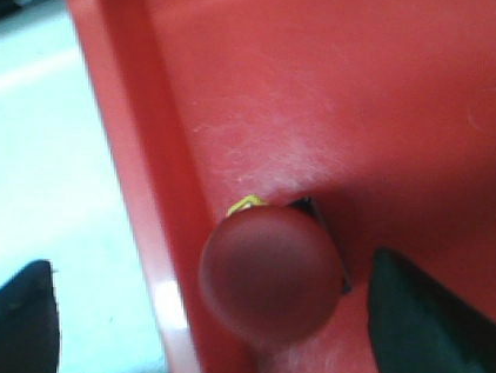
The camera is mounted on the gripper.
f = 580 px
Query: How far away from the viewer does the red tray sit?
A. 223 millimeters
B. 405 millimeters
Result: A
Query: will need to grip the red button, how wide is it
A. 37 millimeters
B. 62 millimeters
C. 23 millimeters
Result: A
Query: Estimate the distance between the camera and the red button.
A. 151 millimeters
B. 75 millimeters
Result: A
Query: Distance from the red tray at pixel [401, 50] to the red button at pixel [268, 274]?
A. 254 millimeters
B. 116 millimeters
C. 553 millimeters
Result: B
